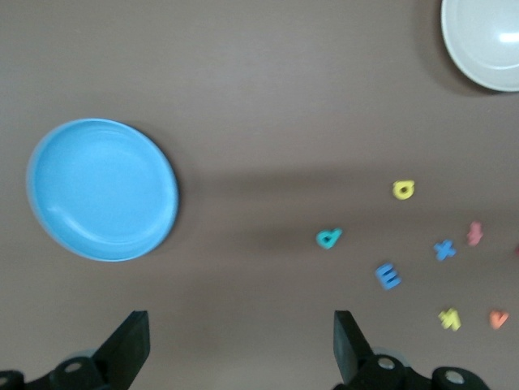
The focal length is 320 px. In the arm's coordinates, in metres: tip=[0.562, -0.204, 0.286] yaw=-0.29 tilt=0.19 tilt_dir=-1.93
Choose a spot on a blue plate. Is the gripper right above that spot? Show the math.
Blue plate: at (104, 188)
Going straight down, the gripper lands at: (256, 186)
Error right in the image ≈ -0.214 m
Error up in the image ≈ 0.003 m
Image right, in the arm's axes = (cos(yaw), sin(yaw)) = (cos(-0.29), sin(-0.29)) = (0.958, -0.286)
Image up, in the arm's axes = (-sin(yaw), cos(yaw)) = (0.286, 0.958)
Move = error right × image right + error up × image up = -0.214 × (0.958, -0.286) + 0.003 × (0.286, 0.958) = (-0.204, 0.064) m
Goal = tip + move = (0.562, -0.204) + (-0.204, 0.064) = (0.358, -0.140) m
Length of the move = √((-0.204)² + 0.064²) = 0.214 m
Lined up (within 0.02 m)? 0.214 ≥ 0.02, so no
